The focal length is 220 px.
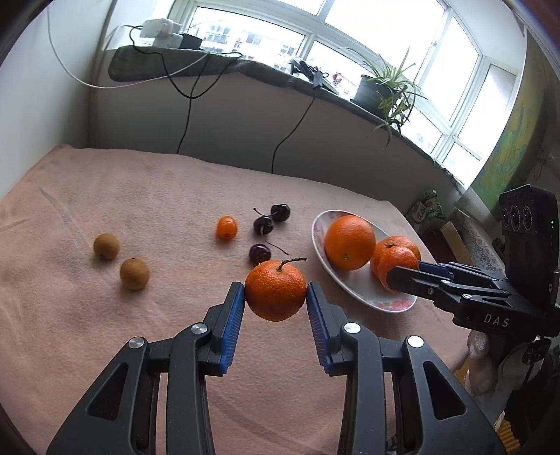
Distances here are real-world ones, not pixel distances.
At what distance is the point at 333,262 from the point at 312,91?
411 millimetres

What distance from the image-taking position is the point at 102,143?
373mm

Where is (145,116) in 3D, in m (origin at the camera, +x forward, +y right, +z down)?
(0.368, -0.293, -0.264)

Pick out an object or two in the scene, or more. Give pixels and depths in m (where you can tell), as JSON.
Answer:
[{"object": "potted spider plant", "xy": [388, 88], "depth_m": 0.420}, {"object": "stemmed mandarin", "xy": [275, 291], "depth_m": 0.111}, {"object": "pink blanket", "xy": [158, 196], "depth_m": 0.248}, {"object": "flowered plate", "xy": [354, 283]}]

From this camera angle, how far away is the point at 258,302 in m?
0.113

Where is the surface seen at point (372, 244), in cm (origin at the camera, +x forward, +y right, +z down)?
(23.6, 11.5, 1.4)

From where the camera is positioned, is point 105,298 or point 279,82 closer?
point 105,298

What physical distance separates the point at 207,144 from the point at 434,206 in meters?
0.889

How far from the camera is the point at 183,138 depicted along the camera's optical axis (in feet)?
1.415

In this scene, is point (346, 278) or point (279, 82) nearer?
point (346, 278)

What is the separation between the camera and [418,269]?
15.9 cm

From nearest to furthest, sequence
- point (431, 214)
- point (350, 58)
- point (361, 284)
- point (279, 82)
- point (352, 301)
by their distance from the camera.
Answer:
point (352, 301), point (361, 284), point (279, 82), point (431, 214), point (350, 58)

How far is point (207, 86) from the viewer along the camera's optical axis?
1.196 ft

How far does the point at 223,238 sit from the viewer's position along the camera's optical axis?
23.7 centimetres

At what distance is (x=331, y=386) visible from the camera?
0.150 meters

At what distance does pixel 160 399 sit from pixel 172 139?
1.612ft

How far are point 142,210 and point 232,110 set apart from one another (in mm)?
320

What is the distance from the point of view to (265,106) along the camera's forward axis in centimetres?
42.9
